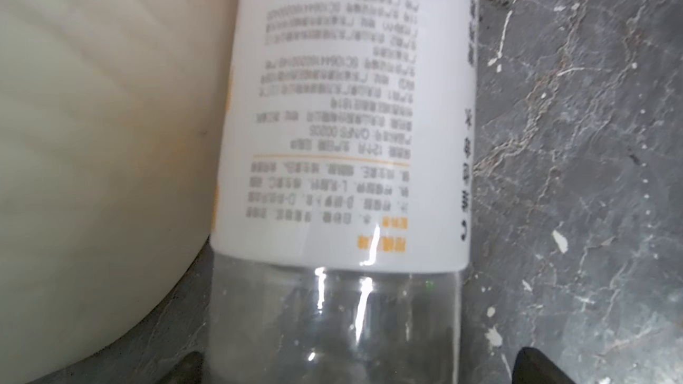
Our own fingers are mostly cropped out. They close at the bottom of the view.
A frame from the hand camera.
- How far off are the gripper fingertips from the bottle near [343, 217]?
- Looks like 5.0cm.
